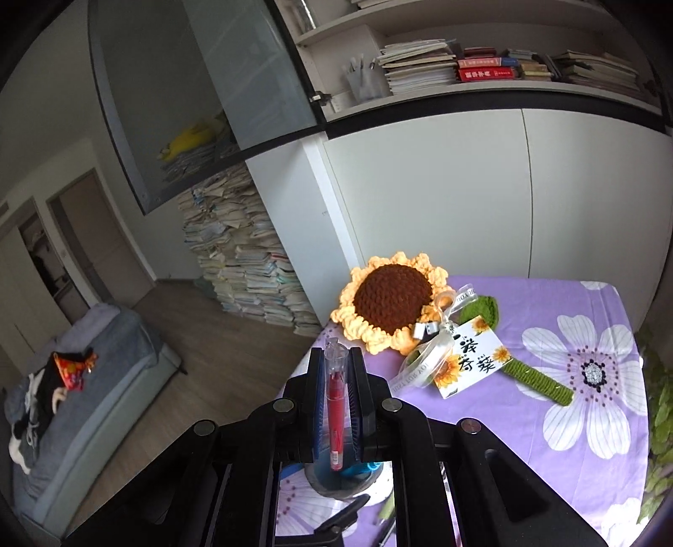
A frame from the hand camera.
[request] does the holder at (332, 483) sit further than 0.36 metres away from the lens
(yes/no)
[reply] no
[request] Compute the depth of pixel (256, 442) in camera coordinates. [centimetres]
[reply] 6.1 centimetres
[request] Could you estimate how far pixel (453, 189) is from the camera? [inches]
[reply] 21.8 inches
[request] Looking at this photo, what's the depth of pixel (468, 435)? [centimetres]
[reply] 6.0 centimetres
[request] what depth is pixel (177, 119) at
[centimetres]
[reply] 32.1 centimetres
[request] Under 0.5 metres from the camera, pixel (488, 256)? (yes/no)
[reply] no
